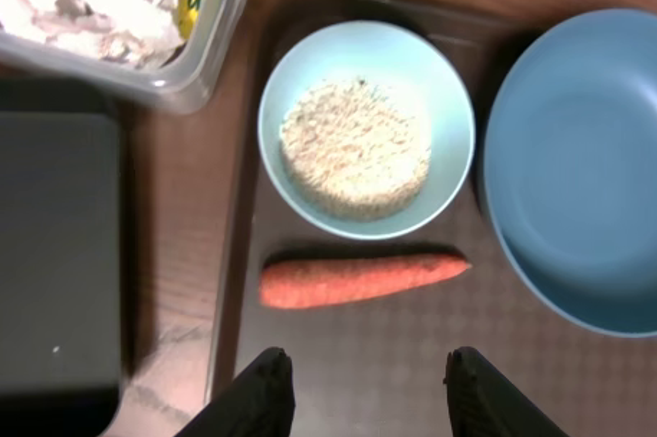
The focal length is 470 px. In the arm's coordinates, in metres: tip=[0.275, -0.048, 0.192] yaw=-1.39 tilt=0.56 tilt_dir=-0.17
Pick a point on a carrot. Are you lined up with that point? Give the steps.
Carrot: at (302, 283)
Where the gripper would land: (299, 284)
Gap right in the picture ≈ 0.002 m
Gap up in the picture ≈ 0.001 m
Picture right, in the arm's axes = (cos(yaw), sin(yaw)) = (cos(-1.39), sin(-1.39)) = (0.180, -0.984)
Picture up, in the arm's axes = (-sin(yaw), cos(yaw)) = (0.984, 0.180)
Move = gap right * picture right + gap up * picture up = 0.002 * (0.180, -0.984) + 0.001 * (0.984, 0.180) = (0.001, -0.002) m
Target = tip + move = (0.275, -0.048) + (0.001, -0.002) = (0.276, -0.050) m
Length of the move = sqrt(0.001^2 + (-0.002)^2) = 0.002 m
Lined up (within 0.02 m)? 0.002 < 0.02, so yes
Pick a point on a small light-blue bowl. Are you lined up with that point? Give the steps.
Small light-blue bowl: at (367, 49)
Where the gripper would land: (299, 284)
Gap right in the picture ≈ 0.036 m
Gap up in the picture ≈ 0.137 m
Picture right, in the arm's axes = (cos(yaw), sin(yaw)) = (cos(-1.39), sin(-1.39)) = (0.180, -0.984)
Picture up, in the arm's axes = (-sin(yaw), cos(yaw)) = (0.984, 0.180)
Move = gap right * picture right + gap up * picture up = 0.036 * (0.180, -0.984) + 0.137 * (0.984, 0.180) = (0.141, -0.011) m
Target = tip + move = (0.275, -0.048) + (0.141, -0.011) = (0.416, -0.059) m
Length of the move = sqrt(0.141^2 + (-0.011)^2) = 0.141 m
Lined up (within 0.02 m)? 0.141 >= 0.02, so no
